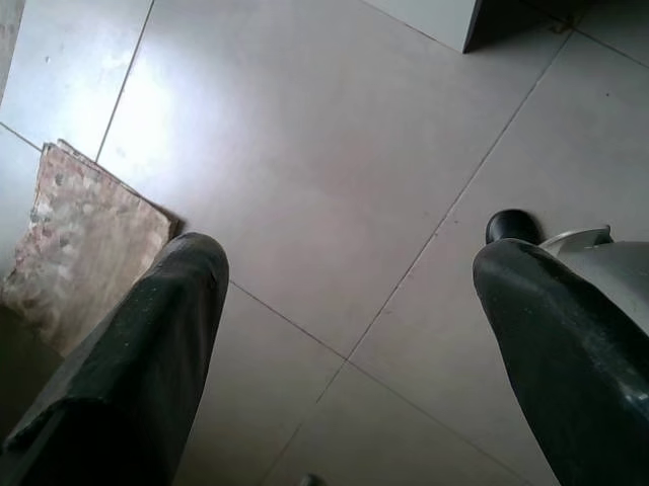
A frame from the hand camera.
What is the direct line distance between the spot at 442,414 and the worn mat seen at 81,243? Roughly is fine. Don't use digits. seven hundred twenty-five millimetres
Please report the distance between the lens and the worn mat seen at 81,243. Roughly is fine. Don't use digits. seven hundred seventy-six millimetres
Camera-to-spot at 251,195 range? Roughly is fine. Don't use digits. six hundred seventy-nine millimetres
Could you check which is nearer to the camera, the spot at 148,321 or the spot at 284,337? the spot at 148,321
depth of the spot at 166,236
Roughly is fine. Don't use digits. seven hundred twenty-two millimetres
